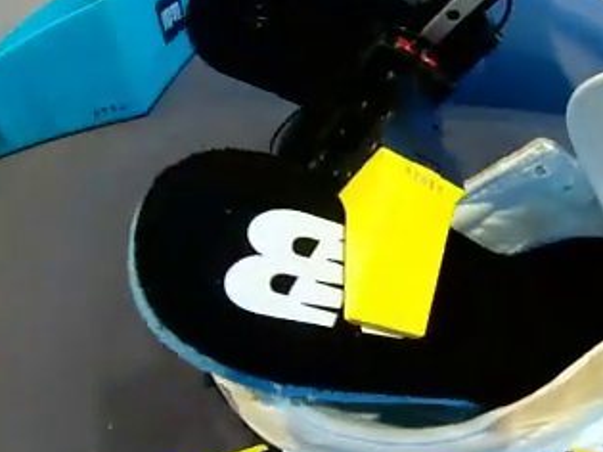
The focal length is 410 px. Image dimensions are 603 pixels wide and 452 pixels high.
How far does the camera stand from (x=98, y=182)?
0.346 metres

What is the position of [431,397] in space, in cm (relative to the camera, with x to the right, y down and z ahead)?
(3.0, 4.0, 8.5)

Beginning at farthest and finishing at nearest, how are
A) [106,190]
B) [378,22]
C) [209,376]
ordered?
[106,190]
[209,376]
[378,22]

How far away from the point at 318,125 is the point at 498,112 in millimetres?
232

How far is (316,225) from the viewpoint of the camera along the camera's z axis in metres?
0.095

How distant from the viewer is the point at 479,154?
0.924 ft

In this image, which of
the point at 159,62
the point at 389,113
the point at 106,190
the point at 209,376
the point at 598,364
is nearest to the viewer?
the point at 598,364

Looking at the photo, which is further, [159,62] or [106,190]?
[159,62]

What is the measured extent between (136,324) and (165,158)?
157 millimetres

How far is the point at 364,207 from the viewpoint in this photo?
0.093m

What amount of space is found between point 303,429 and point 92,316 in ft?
0.686

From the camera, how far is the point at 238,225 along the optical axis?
8.8 centimetres

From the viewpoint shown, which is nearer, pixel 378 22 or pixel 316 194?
pixel 316 194

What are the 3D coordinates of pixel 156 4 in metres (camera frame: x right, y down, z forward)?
(-0.175, -0.243, 0.380)

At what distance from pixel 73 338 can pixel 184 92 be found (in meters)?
0.273

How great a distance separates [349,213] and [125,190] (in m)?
0.285

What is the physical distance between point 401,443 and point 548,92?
37.1 centimetres

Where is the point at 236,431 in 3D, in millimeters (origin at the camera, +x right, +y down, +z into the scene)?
(-38, 101, 186)

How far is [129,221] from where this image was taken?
0.302 meters

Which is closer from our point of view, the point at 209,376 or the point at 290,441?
the point at 290,441

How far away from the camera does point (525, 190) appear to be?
12.5 centimetres

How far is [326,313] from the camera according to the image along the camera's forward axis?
85 mm

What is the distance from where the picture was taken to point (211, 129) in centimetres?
35.6
